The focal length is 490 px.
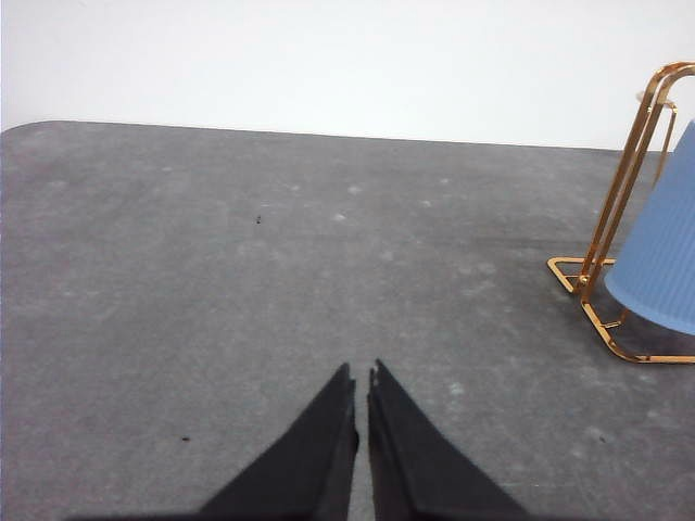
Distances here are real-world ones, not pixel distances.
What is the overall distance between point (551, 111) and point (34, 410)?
0.69m

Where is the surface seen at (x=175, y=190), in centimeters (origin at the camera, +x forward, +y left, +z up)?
(50.7, 19.1, 7.1)

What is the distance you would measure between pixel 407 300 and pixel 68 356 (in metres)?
0.22

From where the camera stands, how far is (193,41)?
63.7 centimetres

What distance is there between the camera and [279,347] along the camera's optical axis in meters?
0.31

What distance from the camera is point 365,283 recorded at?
0.38 m

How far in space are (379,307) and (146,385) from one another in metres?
0.16

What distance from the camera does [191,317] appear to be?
0.33 metres

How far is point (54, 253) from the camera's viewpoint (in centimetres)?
38.9

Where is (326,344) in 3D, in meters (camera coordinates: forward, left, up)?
(0.318, 0.023, -0.055)

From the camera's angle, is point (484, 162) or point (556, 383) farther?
point (484, 162)

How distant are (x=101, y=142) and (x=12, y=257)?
28.1cm

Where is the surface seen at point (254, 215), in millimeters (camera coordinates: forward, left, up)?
(472, 102, 42)

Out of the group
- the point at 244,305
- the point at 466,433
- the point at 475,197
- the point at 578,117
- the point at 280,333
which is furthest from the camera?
the point at 578,117

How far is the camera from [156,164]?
22.24 inches

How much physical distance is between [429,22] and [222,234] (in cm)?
40.6

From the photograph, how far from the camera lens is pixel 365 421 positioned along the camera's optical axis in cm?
11.6

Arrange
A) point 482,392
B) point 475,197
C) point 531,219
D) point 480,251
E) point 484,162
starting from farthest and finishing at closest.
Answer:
point 484,162
point 475,197
point 531,219
point 480,251
point 482,392

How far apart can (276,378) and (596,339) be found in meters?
0.22

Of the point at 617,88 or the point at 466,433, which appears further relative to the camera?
the point at 617,88

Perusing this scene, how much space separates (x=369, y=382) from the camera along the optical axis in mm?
113

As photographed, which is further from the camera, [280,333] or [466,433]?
[280,333]

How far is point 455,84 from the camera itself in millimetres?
678
